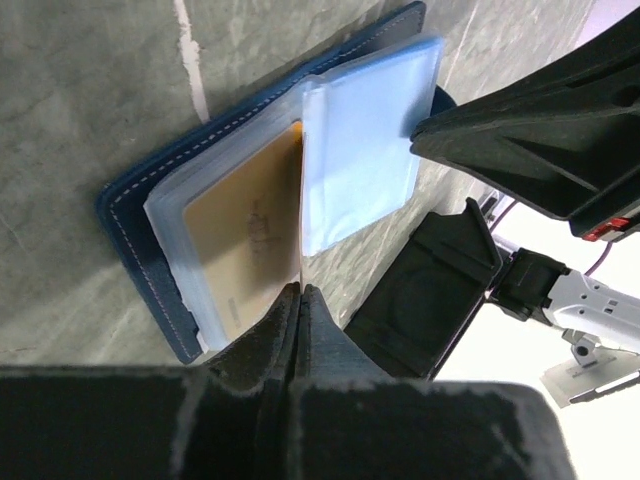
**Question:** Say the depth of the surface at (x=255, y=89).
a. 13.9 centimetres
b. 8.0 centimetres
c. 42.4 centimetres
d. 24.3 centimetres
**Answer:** a

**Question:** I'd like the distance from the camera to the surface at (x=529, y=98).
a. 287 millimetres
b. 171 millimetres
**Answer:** b

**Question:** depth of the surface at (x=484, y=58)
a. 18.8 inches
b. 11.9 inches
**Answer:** b

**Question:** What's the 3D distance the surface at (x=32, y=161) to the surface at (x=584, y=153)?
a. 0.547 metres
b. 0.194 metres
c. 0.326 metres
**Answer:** b

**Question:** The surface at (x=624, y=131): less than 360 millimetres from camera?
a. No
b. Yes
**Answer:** b

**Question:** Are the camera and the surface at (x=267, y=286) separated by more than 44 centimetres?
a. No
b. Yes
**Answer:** a

